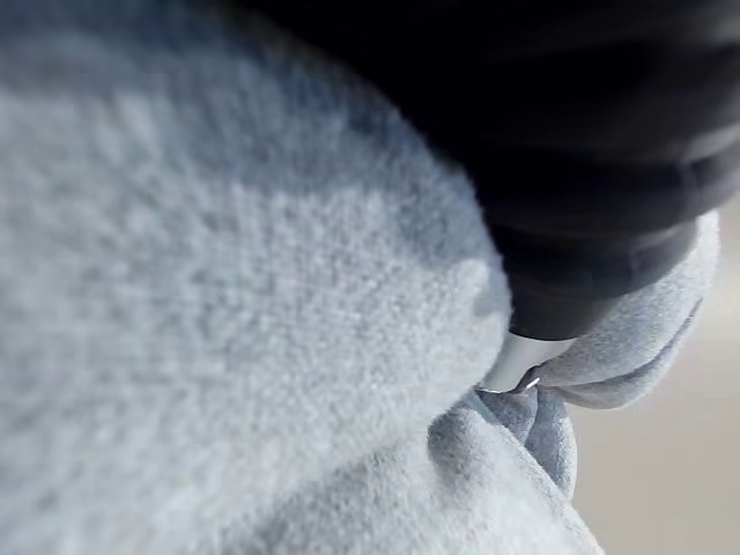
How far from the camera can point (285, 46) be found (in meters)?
0.05

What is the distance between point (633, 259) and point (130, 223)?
0.09m

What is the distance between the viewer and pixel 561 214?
6.2 cm

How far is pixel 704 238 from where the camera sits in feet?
0.31

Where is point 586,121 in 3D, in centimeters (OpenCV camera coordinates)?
(3.0, -2.4, 5.1)

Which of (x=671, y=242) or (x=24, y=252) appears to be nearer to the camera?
(x=24, y=252)

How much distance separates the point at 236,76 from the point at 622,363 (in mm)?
118

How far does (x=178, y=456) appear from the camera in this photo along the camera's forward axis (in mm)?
46

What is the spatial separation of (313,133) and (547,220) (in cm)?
4.4

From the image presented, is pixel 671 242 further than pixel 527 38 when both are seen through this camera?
Yes

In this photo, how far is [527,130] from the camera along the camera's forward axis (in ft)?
0.18

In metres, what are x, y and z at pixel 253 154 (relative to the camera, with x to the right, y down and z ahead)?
(-0.017, -0.018, 0.048)

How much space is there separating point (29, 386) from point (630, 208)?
86 mm

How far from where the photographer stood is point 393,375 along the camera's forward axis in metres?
0.07

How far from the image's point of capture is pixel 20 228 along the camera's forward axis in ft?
0.12

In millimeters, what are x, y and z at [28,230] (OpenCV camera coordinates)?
(-38, -6, 37)

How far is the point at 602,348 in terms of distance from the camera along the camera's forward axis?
0.336 ft

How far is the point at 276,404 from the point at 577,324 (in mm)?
70

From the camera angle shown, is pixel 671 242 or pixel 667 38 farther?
pixel 671 242

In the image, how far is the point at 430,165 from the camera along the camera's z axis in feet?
0.20
